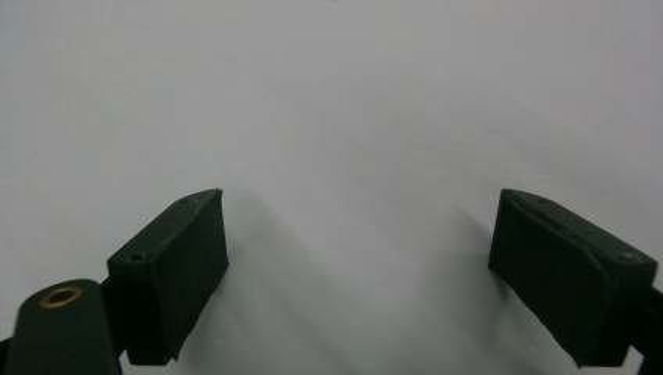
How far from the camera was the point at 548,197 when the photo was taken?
11.1 cm

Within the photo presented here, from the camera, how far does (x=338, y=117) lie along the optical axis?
0.13 meters

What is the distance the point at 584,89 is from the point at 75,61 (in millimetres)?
210

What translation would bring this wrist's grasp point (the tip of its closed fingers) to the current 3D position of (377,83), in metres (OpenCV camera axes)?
(0.010, -0.048, 0.023)

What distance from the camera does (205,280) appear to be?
7.8 cm

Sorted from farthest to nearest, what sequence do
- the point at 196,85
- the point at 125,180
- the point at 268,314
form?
the point at 196,85 > the point at 125,180 > the point at 268,314

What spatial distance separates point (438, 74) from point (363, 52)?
0.03 meters

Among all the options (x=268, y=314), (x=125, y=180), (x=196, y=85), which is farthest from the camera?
(x=196, y=85)

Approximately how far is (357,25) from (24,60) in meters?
0.15

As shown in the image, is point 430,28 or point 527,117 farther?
point 430,28

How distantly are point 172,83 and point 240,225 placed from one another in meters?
0.07

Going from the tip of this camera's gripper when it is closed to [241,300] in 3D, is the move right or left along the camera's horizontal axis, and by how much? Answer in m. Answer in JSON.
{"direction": "left", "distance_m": 0.035}

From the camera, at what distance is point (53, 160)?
0.12 metres

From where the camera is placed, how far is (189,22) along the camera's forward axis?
6.18 inches

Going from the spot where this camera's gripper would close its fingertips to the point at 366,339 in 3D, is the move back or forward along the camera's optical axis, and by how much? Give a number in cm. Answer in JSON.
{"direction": "back", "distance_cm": 2.0}

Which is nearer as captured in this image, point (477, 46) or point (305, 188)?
point (305, 188)

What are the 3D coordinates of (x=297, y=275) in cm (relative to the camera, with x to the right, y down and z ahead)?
(-1.0, 2.6, 10.1)

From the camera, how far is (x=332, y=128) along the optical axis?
0.12m

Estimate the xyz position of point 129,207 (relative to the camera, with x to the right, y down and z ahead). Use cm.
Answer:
(-6.7, 0.7, 11.2)

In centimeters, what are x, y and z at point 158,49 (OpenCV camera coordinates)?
(-7.6, -6.1, 14.9)

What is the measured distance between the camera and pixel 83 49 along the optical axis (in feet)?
0.49

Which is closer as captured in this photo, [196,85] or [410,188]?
[410,188]

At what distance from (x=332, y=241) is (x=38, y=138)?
0.12 meters

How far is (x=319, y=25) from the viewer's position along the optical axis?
6.03 inches

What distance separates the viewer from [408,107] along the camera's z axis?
0.13m

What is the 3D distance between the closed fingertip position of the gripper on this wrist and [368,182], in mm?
9

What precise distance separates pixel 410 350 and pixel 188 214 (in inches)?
2.63
